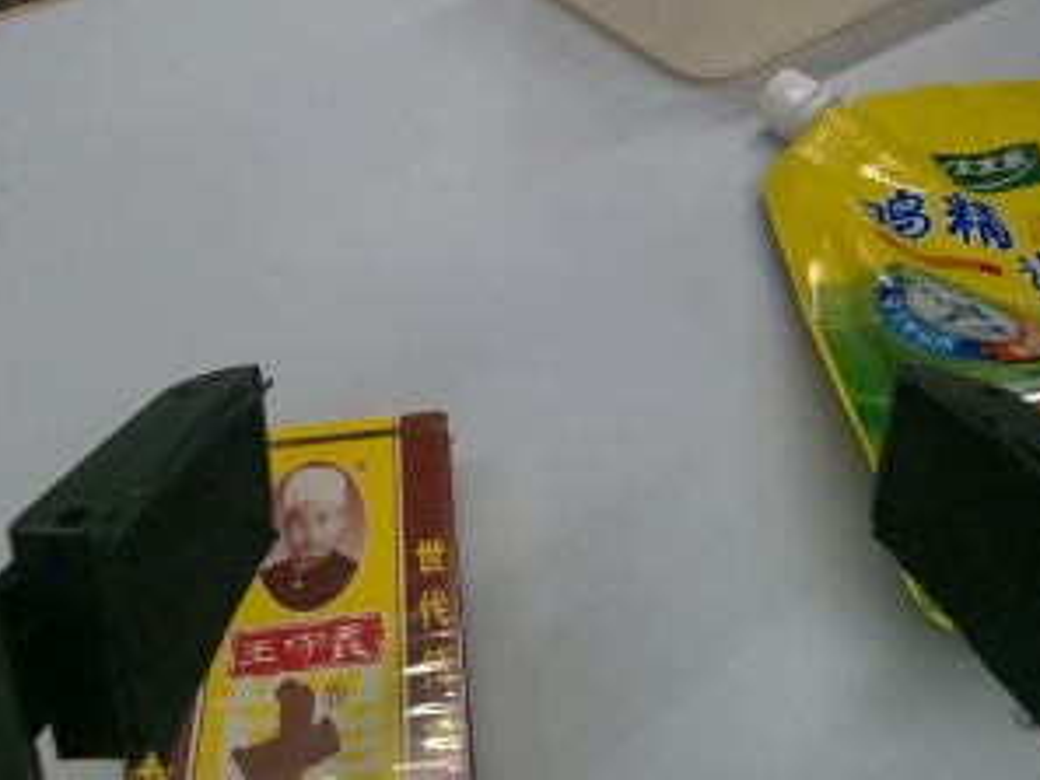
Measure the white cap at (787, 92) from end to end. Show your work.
True size ≈ 2.0 cm
Endpoints: (772, 77), (815, 119)
Apparent size = √((815 - 772)² + (119 - 77)²) = 60 px
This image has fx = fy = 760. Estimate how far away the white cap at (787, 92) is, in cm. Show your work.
Distance = focal length · true size / apparent size = 760 · 2.0 / 60 = 25.3 cm
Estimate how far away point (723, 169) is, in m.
0.258
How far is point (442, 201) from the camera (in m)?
0.254
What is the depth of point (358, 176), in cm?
26.5
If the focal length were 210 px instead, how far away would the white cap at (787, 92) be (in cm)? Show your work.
Distance = focal length · true size / apparent size = 210 · 2.0 / 60 = 7.0 cm
